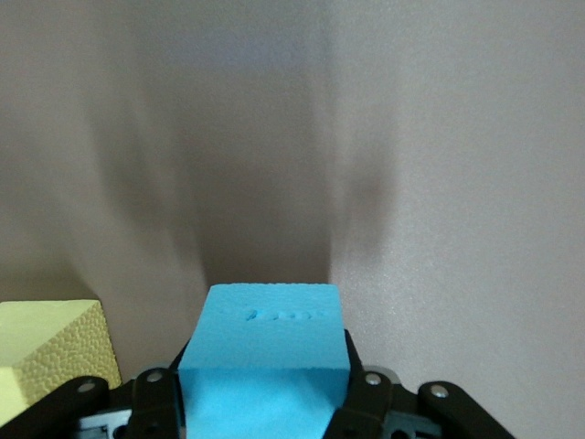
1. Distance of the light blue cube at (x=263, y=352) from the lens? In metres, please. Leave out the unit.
0.123
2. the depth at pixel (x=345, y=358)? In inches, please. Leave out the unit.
4.8
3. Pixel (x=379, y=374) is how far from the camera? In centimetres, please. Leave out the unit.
11.7
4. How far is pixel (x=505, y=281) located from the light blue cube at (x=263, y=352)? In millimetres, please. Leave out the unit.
131
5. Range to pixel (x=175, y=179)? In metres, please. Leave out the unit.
0.178
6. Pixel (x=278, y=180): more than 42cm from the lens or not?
nope
